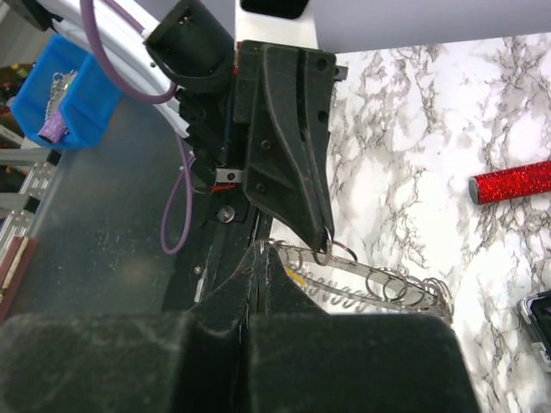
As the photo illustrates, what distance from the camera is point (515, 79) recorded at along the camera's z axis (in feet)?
1.657

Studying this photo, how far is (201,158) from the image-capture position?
0.483 m

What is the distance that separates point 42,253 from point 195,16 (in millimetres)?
619

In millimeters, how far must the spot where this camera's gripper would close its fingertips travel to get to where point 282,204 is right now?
75

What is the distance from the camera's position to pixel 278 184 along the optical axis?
22.3 centimetres

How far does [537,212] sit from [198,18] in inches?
17.80

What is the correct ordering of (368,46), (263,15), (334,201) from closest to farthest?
(263,15) < (334,201) < (368,46)

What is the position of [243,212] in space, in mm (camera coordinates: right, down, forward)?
(-56, 8, 552)

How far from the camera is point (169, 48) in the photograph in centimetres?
25.8

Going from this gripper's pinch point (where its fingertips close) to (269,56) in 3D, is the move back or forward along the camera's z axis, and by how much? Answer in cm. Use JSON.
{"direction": "forward", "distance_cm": 4.9}

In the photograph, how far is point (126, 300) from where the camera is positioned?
1.834 feet

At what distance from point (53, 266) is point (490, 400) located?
28.39 inches

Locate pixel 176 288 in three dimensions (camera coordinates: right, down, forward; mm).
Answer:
(-161, 128, 538)

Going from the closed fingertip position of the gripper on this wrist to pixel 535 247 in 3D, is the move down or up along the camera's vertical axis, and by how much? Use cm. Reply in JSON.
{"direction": "down", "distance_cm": 2.8}

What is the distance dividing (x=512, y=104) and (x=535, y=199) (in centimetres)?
15.3

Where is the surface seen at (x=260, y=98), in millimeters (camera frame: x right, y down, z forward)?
(-11, -69, 212)

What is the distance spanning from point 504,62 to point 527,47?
0.040 m

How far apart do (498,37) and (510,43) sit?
0.034m

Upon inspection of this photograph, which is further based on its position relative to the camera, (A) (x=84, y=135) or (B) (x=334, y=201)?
(A) (x=84, y=135)

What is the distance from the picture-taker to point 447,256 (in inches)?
17.23

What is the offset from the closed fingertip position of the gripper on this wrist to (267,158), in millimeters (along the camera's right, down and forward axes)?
(-1, -53, 77)

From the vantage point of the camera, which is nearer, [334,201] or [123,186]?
[334,201]

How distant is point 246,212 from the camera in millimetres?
552

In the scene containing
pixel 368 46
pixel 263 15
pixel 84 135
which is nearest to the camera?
pixel 263 15

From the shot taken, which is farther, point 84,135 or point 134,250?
point 84,135

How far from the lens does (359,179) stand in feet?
1.702

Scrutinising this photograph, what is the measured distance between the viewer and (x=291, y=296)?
0.090 metres
